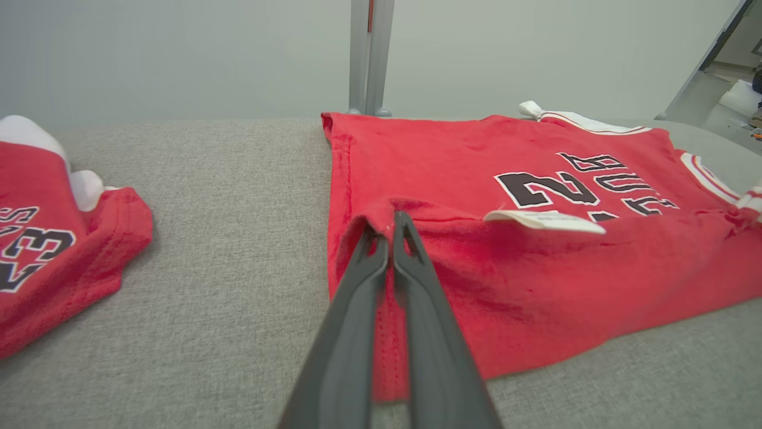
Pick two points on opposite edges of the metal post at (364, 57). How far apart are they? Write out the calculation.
True size ~ 7.7 cm
Opposite edges: (349, 57), (388, 58)
Size in pixels = sqrt((388 - 349)**2 + (58 - 57)**2) = 39 px
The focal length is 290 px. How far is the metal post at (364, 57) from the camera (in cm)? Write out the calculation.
Depth = focal length * true size / size in pixels = 290 * 7.7 / 39 = 57.3 cm
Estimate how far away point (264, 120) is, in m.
0.31
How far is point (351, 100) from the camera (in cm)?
62.5
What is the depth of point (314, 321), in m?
0.14
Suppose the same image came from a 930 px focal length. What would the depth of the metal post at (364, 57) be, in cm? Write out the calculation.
Depth = focal length * true size / size in pixels = 930 * 7.7 / 39 = 183.6 cm
